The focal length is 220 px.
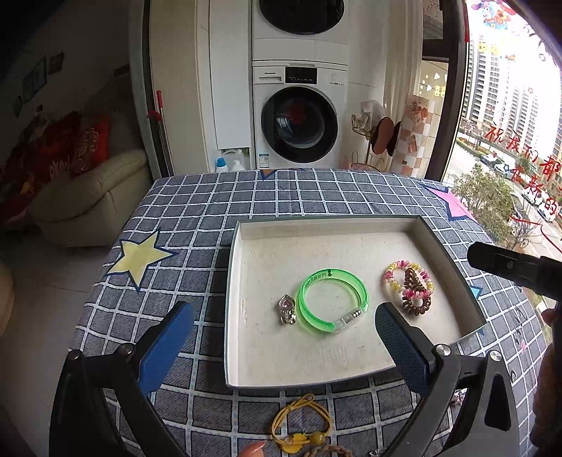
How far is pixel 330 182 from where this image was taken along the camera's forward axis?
17.52 inches

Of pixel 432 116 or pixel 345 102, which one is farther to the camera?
pixel 345 102

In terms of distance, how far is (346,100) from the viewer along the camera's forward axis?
45.72 inches

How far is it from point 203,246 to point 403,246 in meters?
0.299

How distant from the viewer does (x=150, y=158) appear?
104.8 centimetres

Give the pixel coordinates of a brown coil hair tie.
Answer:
[416,301]

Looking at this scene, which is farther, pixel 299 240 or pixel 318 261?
pixel 299 240

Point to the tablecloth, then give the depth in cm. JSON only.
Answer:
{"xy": [196, 196], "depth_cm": 40.6}

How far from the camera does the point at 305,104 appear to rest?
107.3 centimetres

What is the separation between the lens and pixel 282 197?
39.8 centimetres

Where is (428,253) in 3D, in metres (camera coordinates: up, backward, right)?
(-0.020, -0.281, 0.224)

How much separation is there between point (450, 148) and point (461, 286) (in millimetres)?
1141

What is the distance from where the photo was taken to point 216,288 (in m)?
0.249

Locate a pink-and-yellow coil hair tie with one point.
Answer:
(393, 281)

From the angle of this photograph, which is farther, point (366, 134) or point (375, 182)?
point (366, 134)

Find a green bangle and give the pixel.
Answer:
(318,281)

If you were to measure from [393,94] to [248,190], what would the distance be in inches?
52.08

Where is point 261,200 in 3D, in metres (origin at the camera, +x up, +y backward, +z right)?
(0.072, -0.389, -0.039)

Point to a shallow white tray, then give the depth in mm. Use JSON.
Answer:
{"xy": [242, 239], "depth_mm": 303}

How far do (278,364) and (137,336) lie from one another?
0.538 ft

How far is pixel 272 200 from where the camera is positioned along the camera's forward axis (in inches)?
15.41

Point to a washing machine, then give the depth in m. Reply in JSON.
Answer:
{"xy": [298, 120], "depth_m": 1.155}

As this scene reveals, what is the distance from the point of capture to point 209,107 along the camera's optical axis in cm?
109.5
